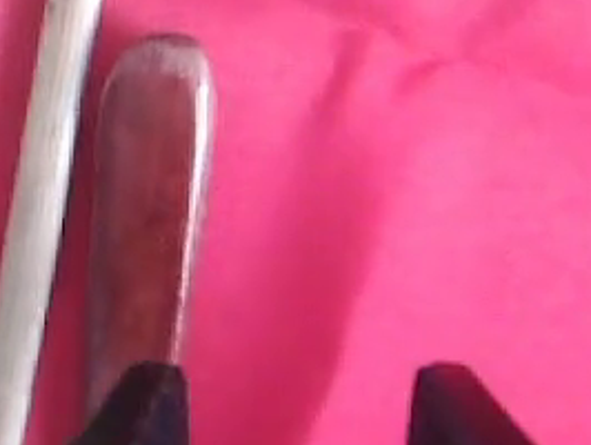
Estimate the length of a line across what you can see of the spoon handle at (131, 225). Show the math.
Physical size ≈ 1.4 cm
Endpoints: (91, 223), (198, 229)
Apparent size = sqrt((198 - 91)^2 + (229 - 223)^2) = 107 px
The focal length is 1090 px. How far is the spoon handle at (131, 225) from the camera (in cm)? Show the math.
Depth = focal length * physical size / apparent size = 1090 * 1.4 / 107 = 14.3 cm
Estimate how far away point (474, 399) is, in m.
0.11
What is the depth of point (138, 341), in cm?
14.6
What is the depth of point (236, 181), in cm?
15.1
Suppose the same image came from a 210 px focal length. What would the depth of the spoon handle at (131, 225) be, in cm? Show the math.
Depth = focal length * physical size / apparent size = 210 * 1.4 / 107 = 2.7 cm
